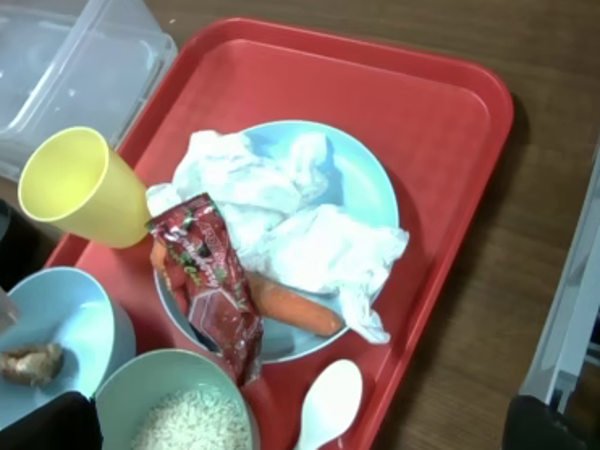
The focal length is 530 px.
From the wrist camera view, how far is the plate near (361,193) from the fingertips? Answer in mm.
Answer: Distance is 286 millimeters.
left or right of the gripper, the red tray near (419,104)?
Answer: Right for the red tray.
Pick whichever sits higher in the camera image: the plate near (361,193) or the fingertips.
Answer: In the camera image, the plate near (361,193) appears higher than the fingertips.
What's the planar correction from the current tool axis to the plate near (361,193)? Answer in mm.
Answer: It's 43 millimeters to the right and 61 millimeters down in the gripper's frame.
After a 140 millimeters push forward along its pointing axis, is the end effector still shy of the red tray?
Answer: Yep
